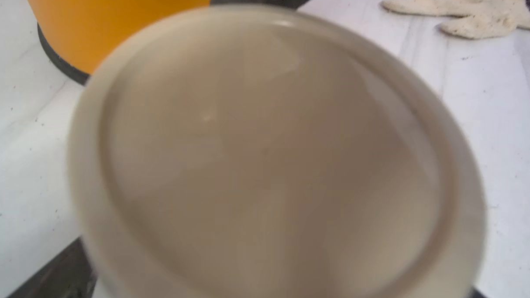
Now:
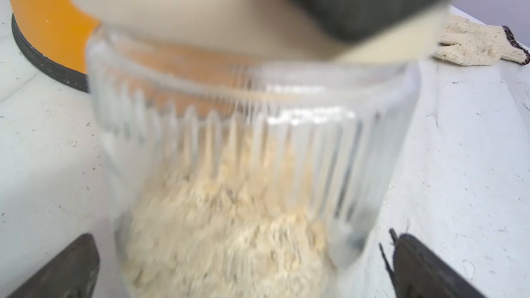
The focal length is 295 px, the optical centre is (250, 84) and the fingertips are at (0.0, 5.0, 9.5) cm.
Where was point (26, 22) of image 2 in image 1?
[49, 29]
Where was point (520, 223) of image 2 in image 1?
[513, 199]
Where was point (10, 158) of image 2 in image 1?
[55, 161]
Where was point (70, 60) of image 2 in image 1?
[93, 68]
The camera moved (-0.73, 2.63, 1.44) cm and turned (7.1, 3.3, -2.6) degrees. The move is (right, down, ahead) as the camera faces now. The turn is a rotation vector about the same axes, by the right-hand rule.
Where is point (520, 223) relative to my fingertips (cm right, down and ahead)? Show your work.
In image 1: (513, 199)
Lens distortion: small
Corrected for the turn = (513, 199) rotated by (-7.1, -3.3, 2.6) degrees = (492, 248)
Disparity in x = 492 - 520 = -28 px
Pixels from centre = 492 - 250 = 242 px
Depth = (focal length × move right - pixels from centre × move ahead) / disparity = (295 × (-0.73) - 242 × 1.44) / (-28) = (-215.35 - 348.48) / (-28) = -563.83 / (-28) = 20.1 cm
Right of the camera ≈ 18.5 cm
Down from the camera ≈ 8.9 cm
Offset = (right, down, depth) - fingertips = (18.5, 8.9, 20.1) - (0.0, 5.0, 9.5) = (18.5, 3.9, 10.6) cm
If I closed now, would that point be between the fingertips? no
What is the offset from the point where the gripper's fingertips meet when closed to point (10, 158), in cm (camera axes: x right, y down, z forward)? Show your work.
In image 1: (55, 161)
Lens distortion: small
Corrected for the turn = (55, 161) rotated by (-7.1, -3.3, 2.6) degrees = (16, 196)
Disparity in y = 196 - 158 = 38 px
Pixels from centre = 196 - 84 = 112 px
Depth = (focal length × move down - pixels from centre × move ahead) / disparity = (295 × 2.63 - 112 × 1.44) / 38 = (775.85 - 161.28) / 38 = 614.57 / 38 = 16.2 cm
Right of the camera ≈ -13.2 cm
Down from the camera ≈ 3.8 cm
Offset = (right, down, depth) - fingertips = (-13.2, 3.8, 16.2) - (0.0, 5.0, 9.5) = (-13.2, -1.2, 6.7) cm
If I closed now, would that point be between the fingertips? no
